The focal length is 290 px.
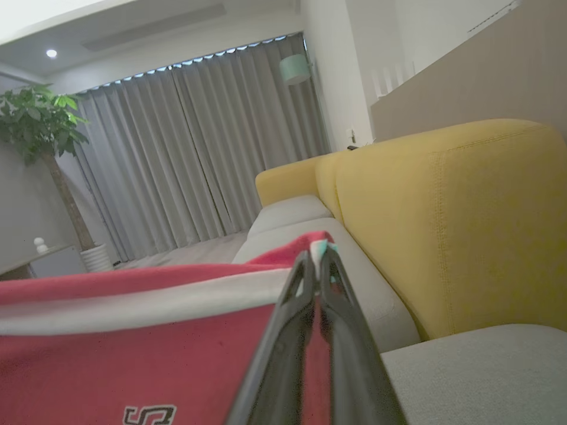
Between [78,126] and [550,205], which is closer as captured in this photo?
[550,205]

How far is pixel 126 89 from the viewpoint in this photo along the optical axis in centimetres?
361.5

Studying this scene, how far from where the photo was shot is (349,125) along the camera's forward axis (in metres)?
2.28

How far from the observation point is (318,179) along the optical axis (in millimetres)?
2481

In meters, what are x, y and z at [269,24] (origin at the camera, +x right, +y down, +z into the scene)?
(-0.145, -2.085, 3.404)

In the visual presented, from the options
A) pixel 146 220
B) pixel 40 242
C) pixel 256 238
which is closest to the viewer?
pixel 256 238

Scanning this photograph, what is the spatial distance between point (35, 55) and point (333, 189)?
349.7 cm

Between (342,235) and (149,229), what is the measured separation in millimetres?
3270

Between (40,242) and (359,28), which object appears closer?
(359,28)

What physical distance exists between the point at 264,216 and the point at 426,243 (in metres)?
1.77

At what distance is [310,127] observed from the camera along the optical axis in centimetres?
359.5

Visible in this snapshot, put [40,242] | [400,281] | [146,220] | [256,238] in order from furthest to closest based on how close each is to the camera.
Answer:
[146,220] → [40,242] → [256,238] → [400,281]

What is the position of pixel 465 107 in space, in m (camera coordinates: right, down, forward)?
(0.525, -0.305, 0.808)

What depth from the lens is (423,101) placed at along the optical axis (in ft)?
3.46

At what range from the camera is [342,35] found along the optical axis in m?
1.88

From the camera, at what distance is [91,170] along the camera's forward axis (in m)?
3.76

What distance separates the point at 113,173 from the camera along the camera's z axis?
3.75 m

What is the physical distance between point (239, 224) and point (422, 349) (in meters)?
3.46

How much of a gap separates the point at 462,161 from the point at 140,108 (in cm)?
387.5

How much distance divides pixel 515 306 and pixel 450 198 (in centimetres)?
25.4

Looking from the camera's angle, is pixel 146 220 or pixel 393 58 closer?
pixel 393 58

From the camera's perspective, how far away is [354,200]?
1.15m

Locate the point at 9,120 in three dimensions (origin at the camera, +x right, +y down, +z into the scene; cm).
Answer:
(-237.9, -80.3, 275.4)
